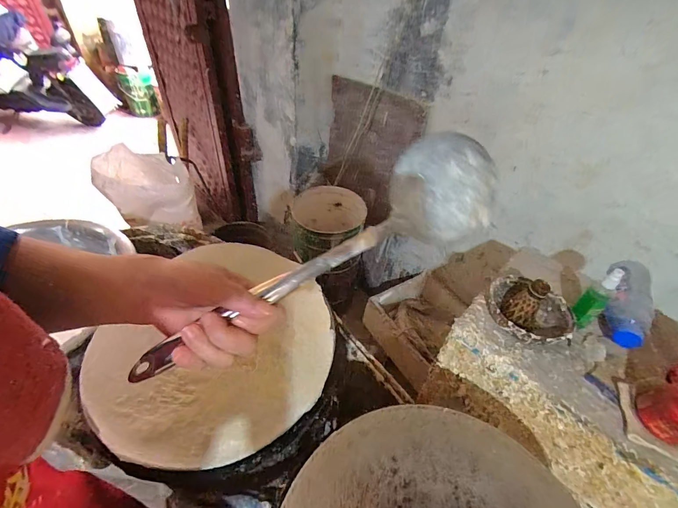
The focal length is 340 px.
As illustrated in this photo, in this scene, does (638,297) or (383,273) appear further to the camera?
(383,273)

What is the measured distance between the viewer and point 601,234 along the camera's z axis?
38.98 inches

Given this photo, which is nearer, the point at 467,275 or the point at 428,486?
the point at 428,486

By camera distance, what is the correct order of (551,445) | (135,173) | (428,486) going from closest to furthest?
(428,486), (551,445), (135,173)

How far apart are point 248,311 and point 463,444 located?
374 mm

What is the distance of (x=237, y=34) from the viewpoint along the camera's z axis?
142.4 cm

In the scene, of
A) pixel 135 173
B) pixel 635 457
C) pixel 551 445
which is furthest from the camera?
pixel 135 173

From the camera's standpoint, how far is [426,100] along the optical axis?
1198 mm

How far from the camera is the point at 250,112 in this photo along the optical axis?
1.579 metres

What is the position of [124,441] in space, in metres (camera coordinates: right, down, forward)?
(-0.277, 0.242, 0.439)

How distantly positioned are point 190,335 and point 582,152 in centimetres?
110.1

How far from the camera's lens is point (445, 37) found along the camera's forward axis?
1.116 metres

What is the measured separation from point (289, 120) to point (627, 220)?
1202 mm

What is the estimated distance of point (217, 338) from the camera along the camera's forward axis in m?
0.256

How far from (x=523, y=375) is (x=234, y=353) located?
502 millimetres

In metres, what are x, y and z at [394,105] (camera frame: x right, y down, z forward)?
(0.212, -0.569, 1.306)

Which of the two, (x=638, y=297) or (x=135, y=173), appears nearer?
(x=638, y=297)

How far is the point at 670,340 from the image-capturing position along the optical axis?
61.9 cm

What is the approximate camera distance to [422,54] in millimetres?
1060

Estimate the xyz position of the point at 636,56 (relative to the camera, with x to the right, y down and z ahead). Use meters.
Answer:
(0.680, -0.451, 0.777)

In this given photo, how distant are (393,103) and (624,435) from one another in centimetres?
117.9

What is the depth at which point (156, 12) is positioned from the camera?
5.186 feet

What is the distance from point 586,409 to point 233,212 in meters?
1.882
